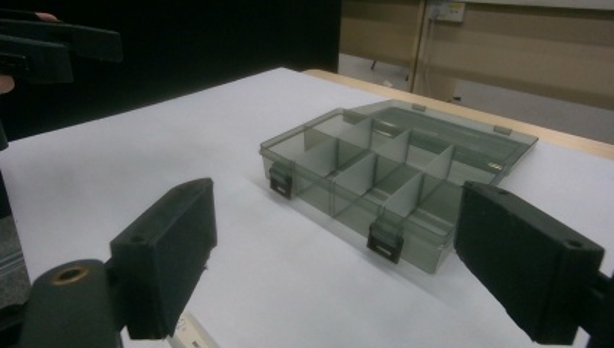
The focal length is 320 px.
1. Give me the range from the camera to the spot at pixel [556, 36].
About 123.5 cm.
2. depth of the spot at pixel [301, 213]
Close to 29.1 cm.
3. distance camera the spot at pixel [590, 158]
Looks like 35.9 cm.
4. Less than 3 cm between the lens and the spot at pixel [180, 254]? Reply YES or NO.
NO.
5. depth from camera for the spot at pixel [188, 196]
Around 8.2 cm.
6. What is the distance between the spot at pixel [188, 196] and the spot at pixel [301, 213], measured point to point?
Close to 21.2 cm.
